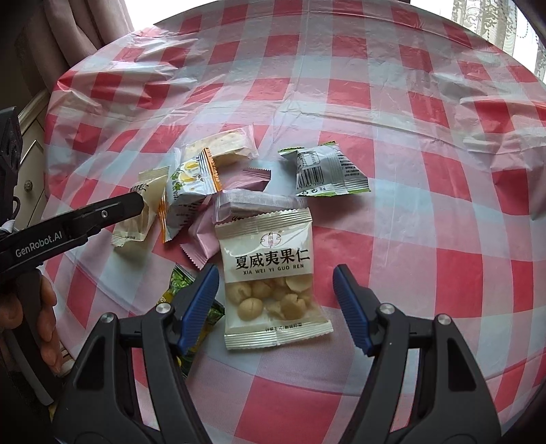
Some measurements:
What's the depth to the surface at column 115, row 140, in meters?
0.266 m
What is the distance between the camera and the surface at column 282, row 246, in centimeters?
12.1 cm
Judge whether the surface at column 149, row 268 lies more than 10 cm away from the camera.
yes
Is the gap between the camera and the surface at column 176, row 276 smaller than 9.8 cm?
no
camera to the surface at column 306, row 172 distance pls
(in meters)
0.144 m
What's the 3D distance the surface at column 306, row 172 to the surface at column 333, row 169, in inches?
0.8 in
